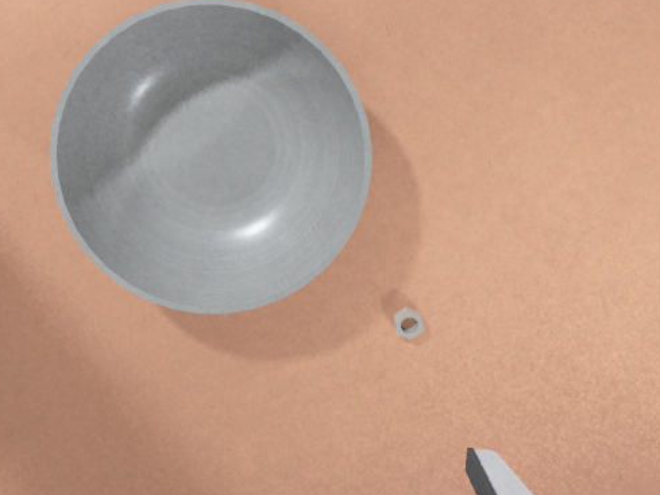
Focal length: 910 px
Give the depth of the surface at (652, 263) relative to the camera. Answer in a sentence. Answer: I'd say 45.5 cm.
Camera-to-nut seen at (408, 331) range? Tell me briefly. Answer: About 45.2 cm from the camera.
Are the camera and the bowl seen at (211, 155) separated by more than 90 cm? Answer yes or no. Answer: No
